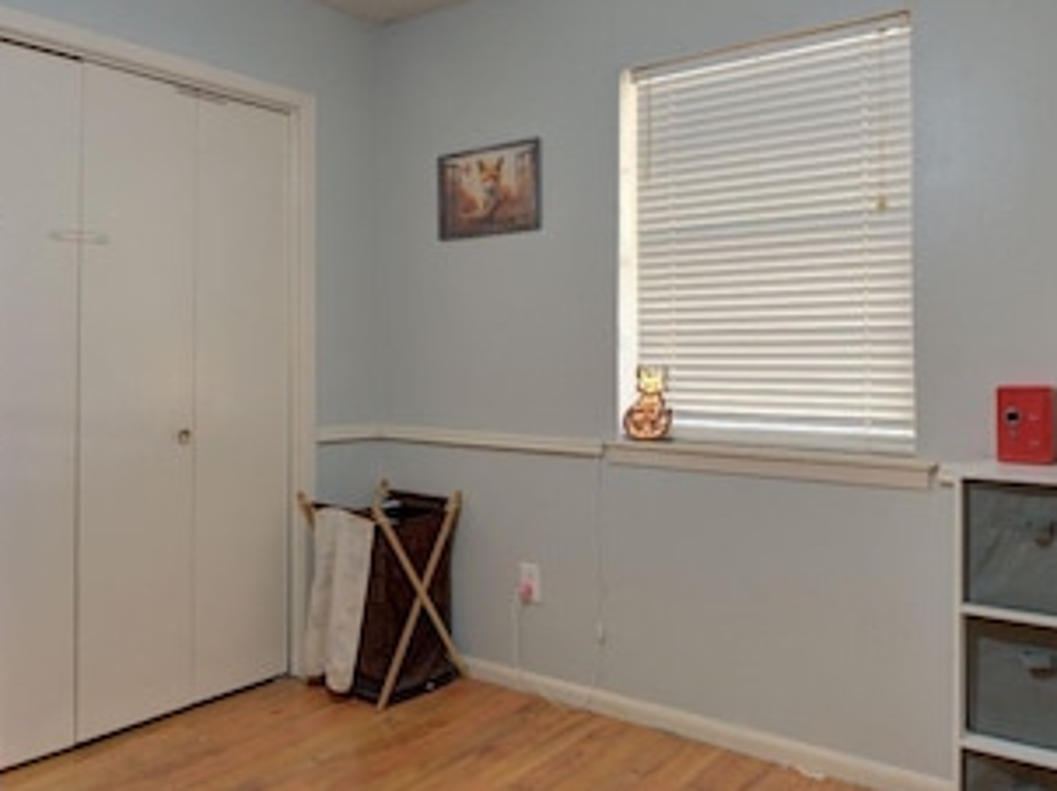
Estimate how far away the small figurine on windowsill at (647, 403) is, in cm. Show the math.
Opposite edges: (652, 364), (645, 442)
Real size ≈ 23.9 cm
Size in pixels = sqrt((652 - 645)^2 + (442 - 364)^2) = 78 px
Focal length ≈ 920 px
Depth = focal length * real size / size in pixels = 920 * 23.9 / 78 = 281.9 cm
